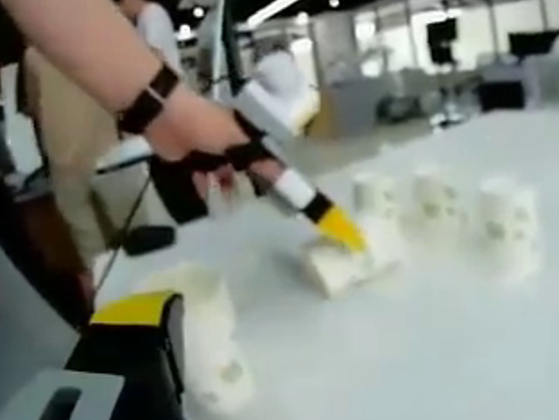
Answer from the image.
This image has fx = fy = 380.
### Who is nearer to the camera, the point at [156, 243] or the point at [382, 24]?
The point at [156, 243].

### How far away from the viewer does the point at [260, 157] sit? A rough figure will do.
33 centimetres.

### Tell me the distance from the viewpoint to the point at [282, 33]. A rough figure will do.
553 centimetres.

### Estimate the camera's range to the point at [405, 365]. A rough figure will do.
25 centimetres.

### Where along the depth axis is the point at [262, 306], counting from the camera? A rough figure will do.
39 centimetres.

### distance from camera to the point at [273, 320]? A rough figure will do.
36 centimetres.

